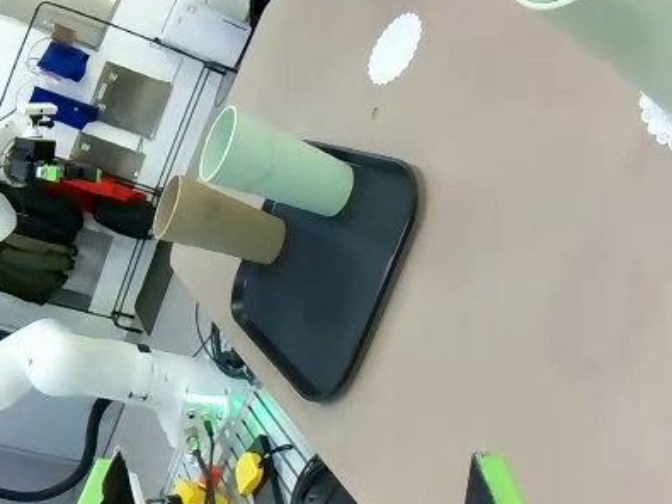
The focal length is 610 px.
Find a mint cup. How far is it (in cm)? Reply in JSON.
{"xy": [254, 159], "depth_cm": 61.9}
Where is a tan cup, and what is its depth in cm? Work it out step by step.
Position in the image: (198, 215)
Edges: (159, 205), (285, 234)
Span in the image = √((285 - 159)² + (234 - 205)²) = 129 px
Physical span ≈ 17.0 cm
Distance = focal length · physical span / span in the image = 610 · 17.0 / 129 = 80.4 cm
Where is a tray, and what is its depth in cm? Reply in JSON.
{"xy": [310, 305], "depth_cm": 70.3}
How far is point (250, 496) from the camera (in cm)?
100.2
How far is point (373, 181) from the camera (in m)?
0.652
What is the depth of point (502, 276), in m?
0.460
